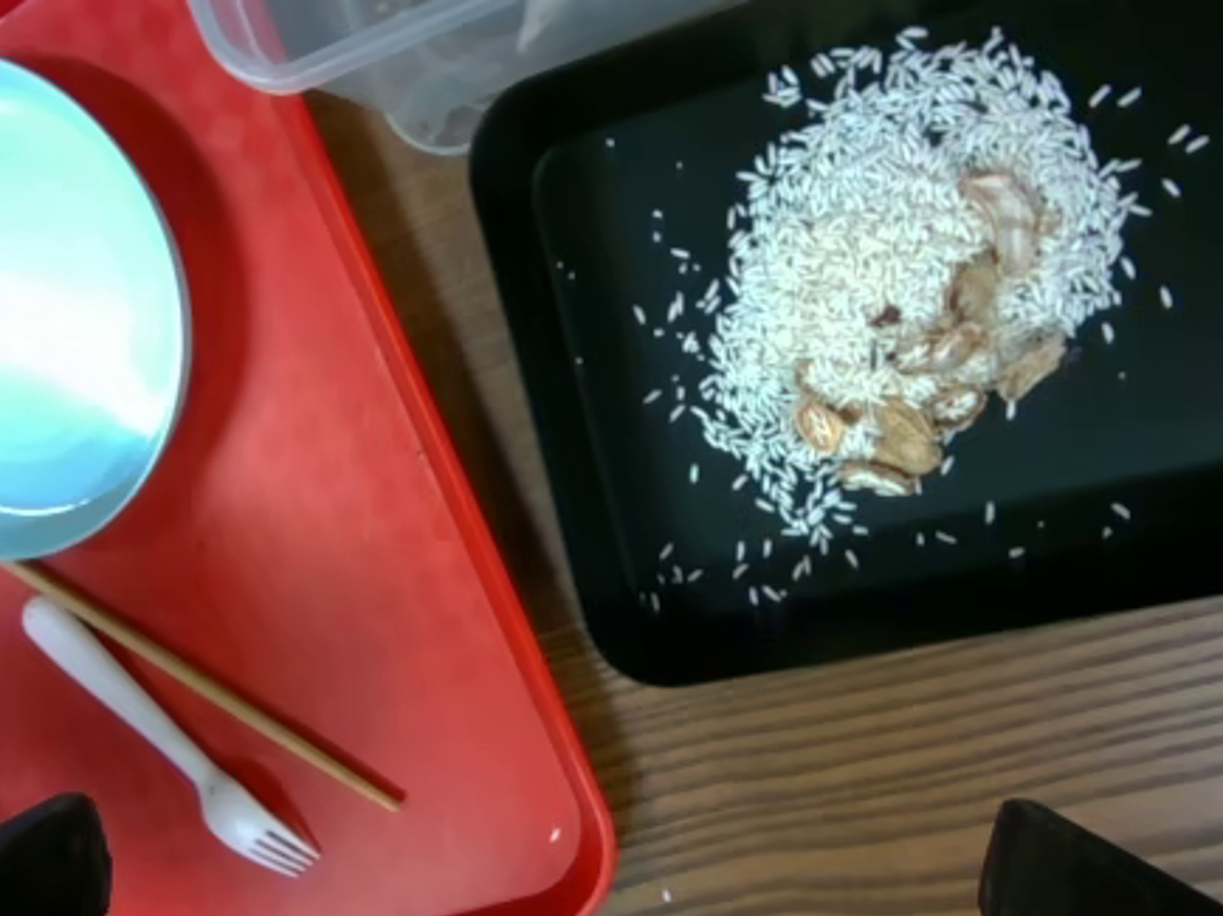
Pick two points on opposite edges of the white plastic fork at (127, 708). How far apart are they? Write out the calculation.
Real size ≈ 15.4 cm
Edges: (25, 609), (296, 873)
Size in pixels = √((296 − 25)² + (873 − 609)²) = 378 px
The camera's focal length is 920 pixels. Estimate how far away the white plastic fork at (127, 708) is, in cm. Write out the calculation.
Distance from the camera = focal length × real size ÷ size in pixels = 920 × 15.4 ÷ 378 = 37.5 cm
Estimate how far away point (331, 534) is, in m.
0.341
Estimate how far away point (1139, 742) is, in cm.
29.2
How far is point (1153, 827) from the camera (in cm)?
29.6
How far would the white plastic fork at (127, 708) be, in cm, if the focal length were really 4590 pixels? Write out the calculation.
Distance from the camera = focal length × real size ÷ size in pixels = 4590 × 15.4 ÷ 378 = 187.0 cm
